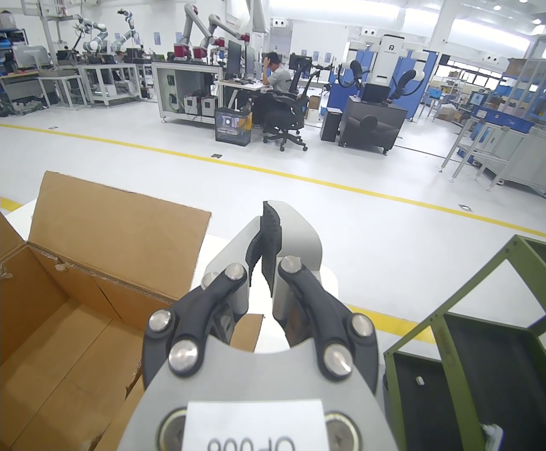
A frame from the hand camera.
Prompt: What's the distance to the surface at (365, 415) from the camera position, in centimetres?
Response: 4.6

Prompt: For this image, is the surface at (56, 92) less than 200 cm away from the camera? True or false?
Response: False.

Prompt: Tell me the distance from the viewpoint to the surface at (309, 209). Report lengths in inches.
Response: 69.8

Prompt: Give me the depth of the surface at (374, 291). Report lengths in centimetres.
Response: 118.4

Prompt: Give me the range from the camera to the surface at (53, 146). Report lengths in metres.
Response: 2.398

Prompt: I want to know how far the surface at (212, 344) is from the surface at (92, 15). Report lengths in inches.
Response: 281.2

